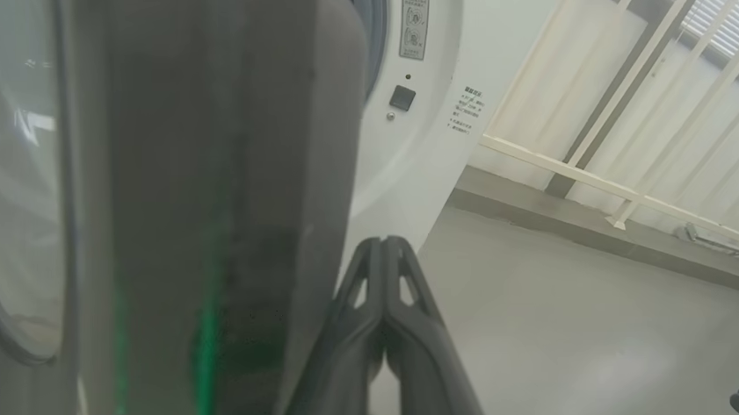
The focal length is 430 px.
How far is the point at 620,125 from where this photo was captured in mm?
1315

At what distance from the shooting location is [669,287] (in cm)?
146.3

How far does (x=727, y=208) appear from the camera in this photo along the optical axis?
5.017 ft

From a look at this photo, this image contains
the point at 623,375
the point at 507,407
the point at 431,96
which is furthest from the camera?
the point at 623,375

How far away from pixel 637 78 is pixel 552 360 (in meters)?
0.863

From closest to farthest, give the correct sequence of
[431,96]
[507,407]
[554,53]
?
[431,96] < [507,407] < [554,53]

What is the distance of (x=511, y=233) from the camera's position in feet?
4.482

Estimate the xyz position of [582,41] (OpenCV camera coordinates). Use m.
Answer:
(0.603, -0.469, 1.160)

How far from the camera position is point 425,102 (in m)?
0.423

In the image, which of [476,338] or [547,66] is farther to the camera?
[547,66]

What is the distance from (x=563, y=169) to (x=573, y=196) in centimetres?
25.0

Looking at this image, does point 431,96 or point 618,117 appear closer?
point 431,96

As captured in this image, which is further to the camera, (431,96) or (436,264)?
(436,264)

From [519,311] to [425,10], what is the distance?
2.734ft

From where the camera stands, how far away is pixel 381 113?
0.426 m

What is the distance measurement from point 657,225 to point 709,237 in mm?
269

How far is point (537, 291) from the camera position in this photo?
3.720 feet

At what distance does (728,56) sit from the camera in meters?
1.173

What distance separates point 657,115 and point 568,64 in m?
0.356

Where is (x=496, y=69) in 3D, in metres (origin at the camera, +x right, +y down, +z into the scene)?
(0.122, -0.132, 0.402)

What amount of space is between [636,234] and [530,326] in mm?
835

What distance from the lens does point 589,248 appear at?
1497mm

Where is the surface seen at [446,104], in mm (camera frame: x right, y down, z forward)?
(76, -101, 416)
